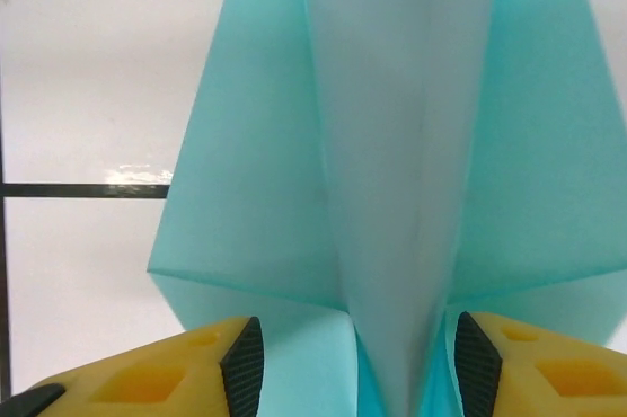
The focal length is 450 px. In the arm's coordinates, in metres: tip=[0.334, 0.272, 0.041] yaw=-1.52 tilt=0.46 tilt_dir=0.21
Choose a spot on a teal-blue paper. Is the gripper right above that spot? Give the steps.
Teal-blue paper: at (355, 28)
Going straight down, the gripper lands at: (366, 300)
Offset right in the image ≈ 0.000 m
Offset up in the image ≈ 0.073 m
Image right, in the arm's axes = (cos(yaw), sin(yaw)) = (cos(-1.52), sin(-1.52)) = (0.051, -0.999)
Image up, in the arm's axes = (-sin(yaw), cos(yaw)) = (0.999, 0.051)
Move = offset right · image right + offset up · image up = 0.000 · (0.051, -0.999) + 0.073 · (0.999, 0.051) = (0.073, 0.004) m
New position = tip + move = (0.334, 0.272) + (0.073, 0.004) = (0.407, 0.276) m
Length of the move = √(0.073² + 0.004²) = 0.073 m
Lined up (within 0.02 m)? 0.073 ≥ 0.02, so no
